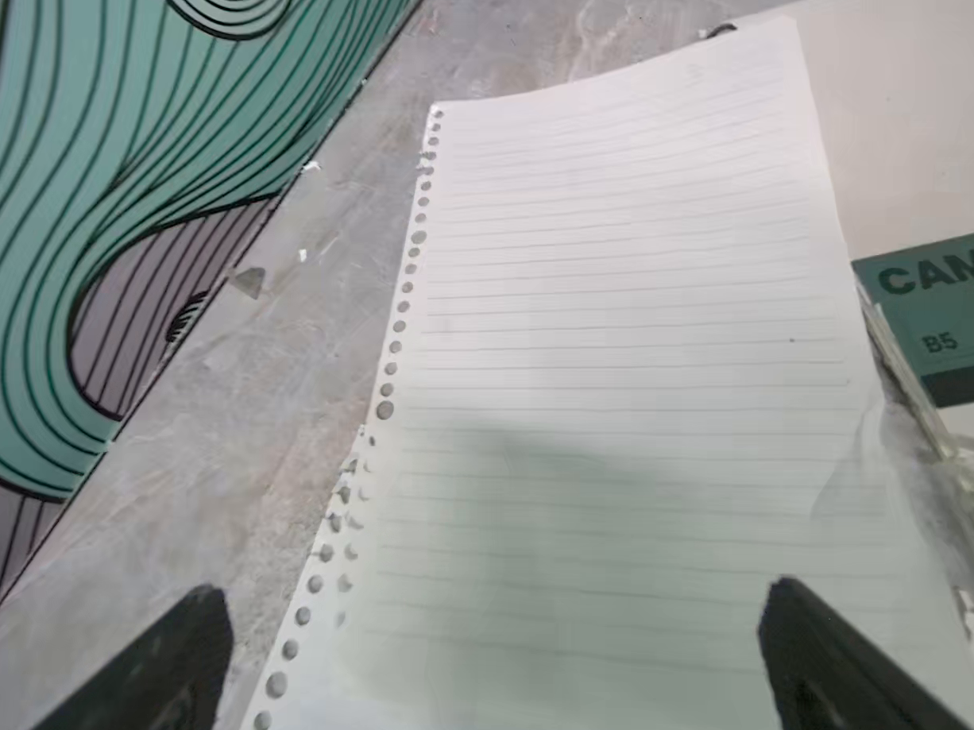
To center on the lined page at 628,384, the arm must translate right.
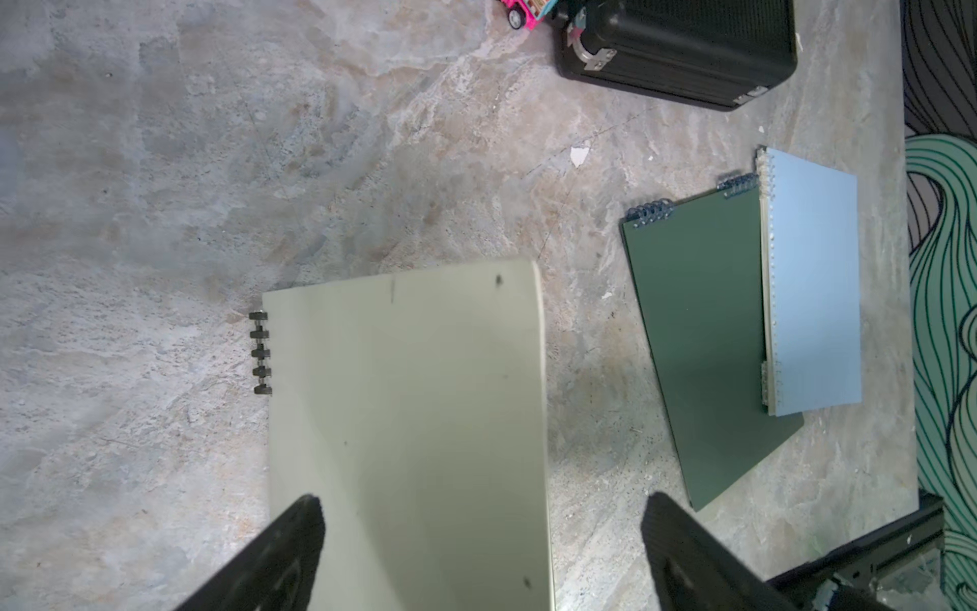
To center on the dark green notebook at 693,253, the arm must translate right.
